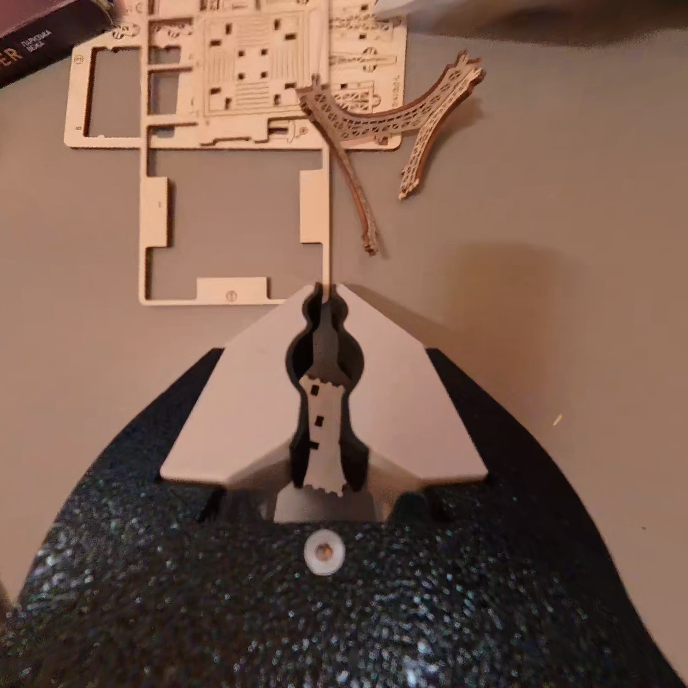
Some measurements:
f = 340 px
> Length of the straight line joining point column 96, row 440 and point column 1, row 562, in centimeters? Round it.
I'd say 7 cm.
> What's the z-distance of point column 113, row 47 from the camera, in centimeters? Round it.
The camera is 15 cm from point column 113, row 47.
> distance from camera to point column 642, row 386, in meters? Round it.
About 0.15 m from the camera.
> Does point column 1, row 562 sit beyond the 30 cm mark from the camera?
no
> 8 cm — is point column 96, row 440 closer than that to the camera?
no
